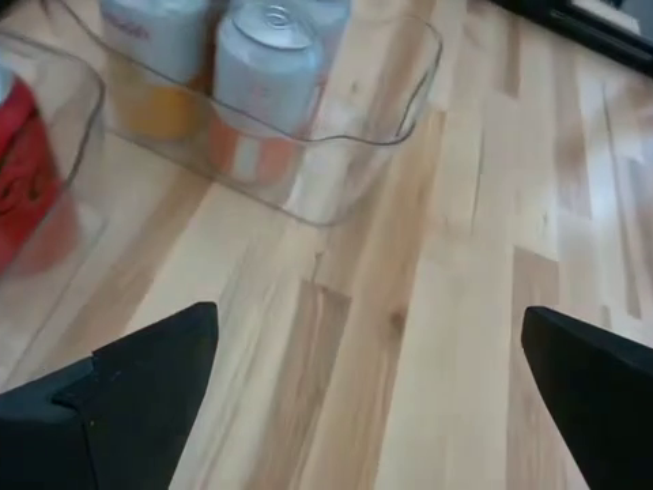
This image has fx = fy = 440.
the light cans seen at (261, 82) left-right relation to gripper = left
Camera frame vertical offset sign from the tool axis for the light cans seen at (261, 82) = up
